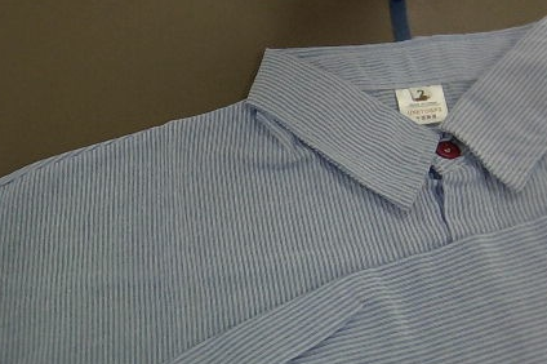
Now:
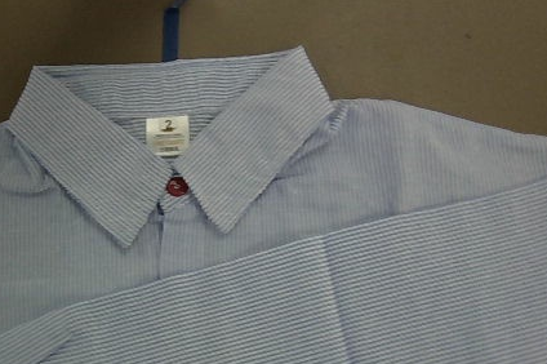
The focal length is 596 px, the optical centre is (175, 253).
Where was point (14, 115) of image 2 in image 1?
[256, 91]
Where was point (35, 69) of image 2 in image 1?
[268, 50]
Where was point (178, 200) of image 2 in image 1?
[453, 162]
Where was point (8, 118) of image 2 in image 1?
[247, 95]
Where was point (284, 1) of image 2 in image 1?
out of view
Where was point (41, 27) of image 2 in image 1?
[267, 19]
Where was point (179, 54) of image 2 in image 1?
[412, 34]
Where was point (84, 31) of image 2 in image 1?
[311, 19]
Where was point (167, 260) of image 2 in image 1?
[455, 222]
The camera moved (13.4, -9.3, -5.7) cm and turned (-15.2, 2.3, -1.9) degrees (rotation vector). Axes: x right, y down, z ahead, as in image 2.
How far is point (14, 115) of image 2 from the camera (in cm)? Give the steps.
Match in image 1: (256, 91)
Lens distortion: small
Without the rotation = (256, 91) rotated by (15.2, -2.3, 1.9) degrees = (248, -92)
Shift in x = 248 − 14 = 234 px
Pixels from centre = 248 − 175 = 73 px
Depth = (focal length × move right − pixels from centre × move ahead) / shift = (596 × 13.4 − 73 × (-5.7)) / 234 = (7986.4 − (-416.1)) / 234 = 8402.5 / 234 = 35.9 cm
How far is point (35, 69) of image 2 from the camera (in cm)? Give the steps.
Match in image 1: (268, 50)
Lens distortion: small
Without the rotation = (268, 50) rotated by (15.2, -2.3, 1.9) degrees = (265, -144)
Shift in x = 265 − 35 = 230 px
Pixels from centre = 265 − 175 = 90 px
Depth = (focal length × move right − pixels from centre × move ahead) / shift = (596 × 13.4 − 90 × (-5.7)) / 230 = (7986.4 − (-513)) / 230 = 8499.4 / 230 = 37.0 cm
